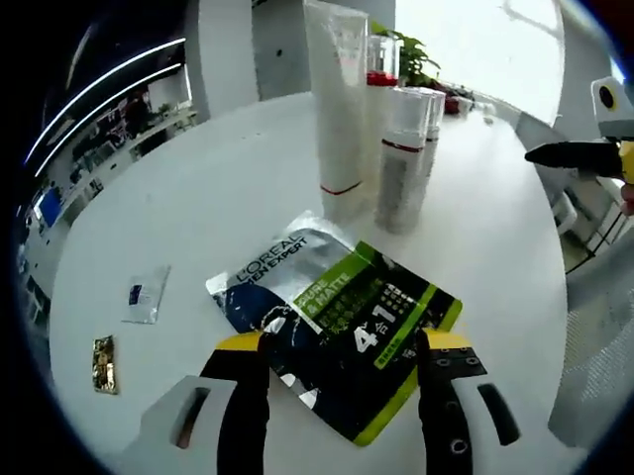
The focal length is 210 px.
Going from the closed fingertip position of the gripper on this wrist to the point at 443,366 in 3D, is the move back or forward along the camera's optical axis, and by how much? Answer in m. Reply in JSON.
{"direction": "back", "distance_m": 0.059}

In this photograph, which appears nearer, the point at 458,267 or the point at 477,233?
the point at 458,267

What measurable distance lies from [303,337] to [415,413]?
0.085 metres

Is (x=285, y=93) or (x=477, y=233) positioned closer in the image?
(x=477, y=233)

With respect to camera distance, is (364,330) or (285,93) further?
(285,93)

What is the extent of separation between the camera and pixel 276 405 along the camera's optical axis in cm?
9.2

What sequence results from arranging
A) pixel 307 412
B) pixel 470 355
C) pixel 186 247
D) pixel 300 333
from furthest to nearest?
pixel 186 247
pixel 300 333
pixel 307 412
pixel 470 355

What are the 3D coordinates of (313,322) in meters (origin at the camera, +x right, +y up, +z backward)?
(-0.016, -0.050, -0.126)

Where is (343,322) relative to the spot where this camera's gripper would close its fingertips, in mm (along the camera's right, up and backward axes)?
(6, 1, -1)

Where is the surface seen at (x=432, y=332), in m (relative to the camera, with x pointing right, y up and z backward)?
(0.049, -0.046, -0.094)

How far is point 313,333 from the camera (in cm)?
12.1

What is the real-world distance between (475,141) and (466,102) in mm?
539

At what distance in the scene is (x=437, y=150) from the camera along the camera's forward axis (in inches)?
13.04

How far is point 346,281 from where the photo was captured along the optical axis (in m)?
0.145

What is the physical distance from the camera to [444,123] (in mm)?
509

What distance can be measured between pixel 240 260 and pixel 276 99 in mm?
996

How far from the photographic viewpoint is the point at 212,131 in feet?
1.653

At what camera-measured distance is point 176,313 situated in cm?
12.7

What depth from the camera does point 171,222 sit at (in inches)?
8.06

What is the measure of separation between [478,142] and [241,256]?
1.951 feet

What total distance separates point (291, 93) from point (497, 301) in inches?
124.80

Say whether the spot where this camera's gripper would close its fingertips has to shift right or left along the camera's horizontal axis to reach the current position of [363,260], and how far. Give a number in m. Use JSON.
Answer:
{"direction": "right", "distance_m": 0.021}

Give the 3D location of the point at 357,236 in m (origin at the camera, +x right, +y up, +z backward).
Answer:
(0.017, 0.007, -0.183)

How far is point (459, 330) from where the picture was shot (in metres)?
0.122

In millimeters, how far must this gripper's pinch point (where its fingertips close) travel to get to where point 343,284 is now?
30

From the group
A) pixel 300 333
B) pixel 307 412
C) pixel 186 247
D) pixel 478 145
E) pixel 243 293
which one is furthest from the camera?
pixel 478 145

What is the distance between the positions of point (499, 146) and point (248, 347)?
70.2 cm
